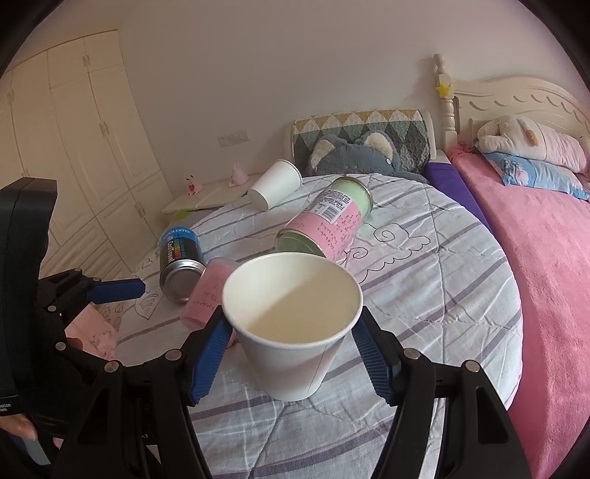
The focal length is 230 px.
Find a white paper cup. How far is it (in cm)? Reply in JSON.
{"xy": [281, 180], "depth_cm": 39.9}
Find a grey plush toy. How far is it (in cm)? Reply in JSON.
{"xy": [373, 153], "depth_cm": 82.0}
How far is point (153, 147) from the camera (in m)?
1.657
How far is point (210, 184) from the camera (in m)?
1.674
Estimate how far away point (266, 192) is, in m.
0.386
